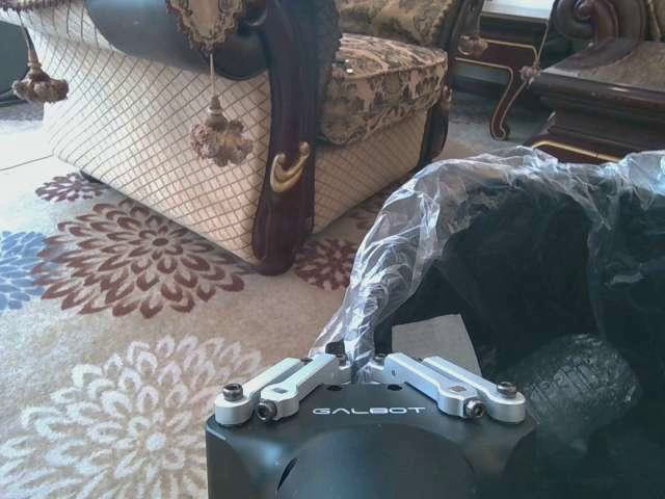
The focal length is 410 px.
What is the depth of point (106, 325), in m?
0.818
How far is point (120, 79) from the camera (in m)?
0.963
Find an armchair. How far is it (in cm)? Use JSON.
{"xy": [340, 113], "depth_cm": 88.5}
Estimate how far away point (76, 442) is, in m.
0.624
